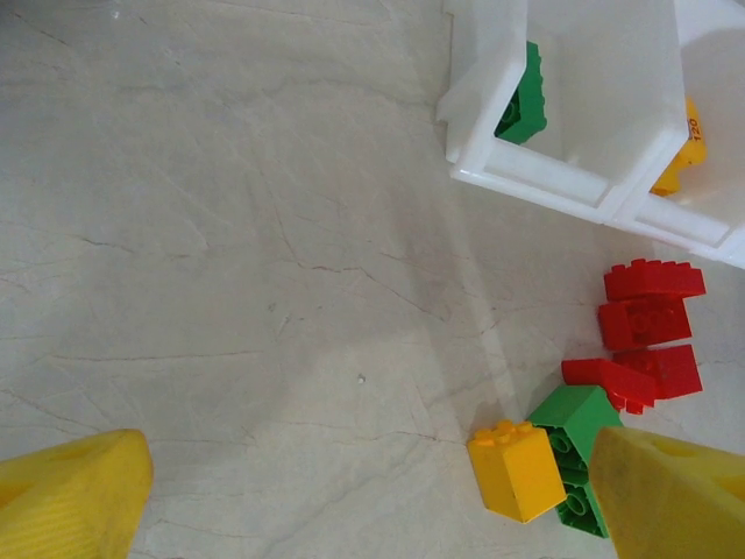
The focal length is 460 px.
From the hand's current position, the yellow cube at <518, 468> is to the right.
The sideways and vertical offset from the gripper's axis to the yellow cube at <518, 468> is 0.078 m right and 0.117 m down.
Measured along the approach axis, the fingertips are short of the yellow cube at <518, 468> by 0.100 m.
